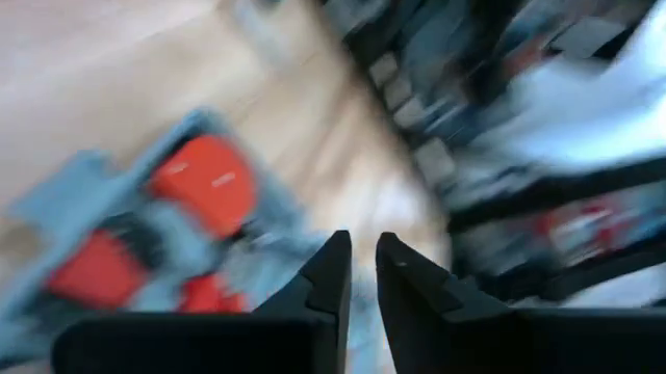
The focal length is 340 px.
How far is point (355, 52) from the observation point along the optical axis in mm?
510

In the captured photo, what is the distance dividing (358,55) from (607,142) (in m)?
0.392

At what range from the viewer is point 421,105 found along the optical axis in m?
0.535

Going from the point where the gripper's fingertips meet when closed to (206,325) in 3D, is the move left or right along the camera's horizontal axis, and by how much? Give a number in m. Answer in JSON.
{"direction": "left", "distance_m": 0.023}

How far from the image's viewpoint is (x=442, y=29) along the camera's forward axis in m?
0.465

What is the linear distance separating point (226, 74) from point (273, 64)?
7.1cm

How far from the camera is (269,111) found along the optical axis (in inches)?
12.22

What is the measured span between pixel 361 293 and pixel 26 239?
0.801ft

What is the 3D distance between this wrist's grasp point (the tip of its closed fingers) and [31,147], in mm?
167

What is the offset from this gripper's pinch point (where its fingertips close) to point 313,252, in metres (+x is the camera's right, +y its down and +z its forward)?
(-0.028, 0.031, 0.161)

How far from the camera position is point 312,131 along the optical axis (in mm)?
361

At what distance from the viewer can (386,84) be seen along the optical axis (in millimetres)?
530

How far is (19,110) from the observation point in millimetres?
159

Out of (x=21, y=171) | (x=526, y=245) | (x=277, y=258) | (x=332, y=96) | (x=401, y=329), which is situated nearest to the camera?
(x=401, y=329)

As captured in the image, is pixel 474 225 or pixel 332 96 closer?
pixel 332 96

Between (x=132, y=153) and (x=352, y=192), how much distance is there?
0.239 metres

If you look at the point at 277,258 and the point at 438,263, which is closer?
the point at 277,258

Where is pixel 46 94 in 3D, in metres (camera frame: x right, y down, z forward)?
(-0.147, -0.049, 0.170)

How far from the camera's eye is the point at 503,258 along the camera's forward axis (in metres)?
0.674

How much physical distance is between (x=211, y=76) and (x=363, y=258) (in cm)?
23.4

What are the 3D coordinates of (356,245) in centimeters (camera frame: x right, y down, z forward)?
(2.2, 6.0, 36.5)

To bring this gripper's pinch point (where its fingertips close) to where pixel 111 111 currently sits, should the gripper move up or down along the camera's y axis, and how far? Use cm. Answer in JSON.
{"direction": "up", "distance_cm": 6.5}

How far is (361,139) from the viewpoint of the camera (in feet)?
1.480

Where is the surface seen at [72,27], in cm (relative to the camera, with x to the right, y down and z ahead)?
(-15.0, -9.3, 18.9)

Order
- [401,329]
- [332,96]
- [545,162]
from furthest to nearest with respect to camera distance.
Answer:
[545,162]
[332,96]
[401,329]

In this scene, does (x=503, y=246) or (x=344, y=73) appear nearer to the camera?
(x=344, y=73)

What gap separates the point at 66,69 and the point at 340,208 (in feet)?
0.824
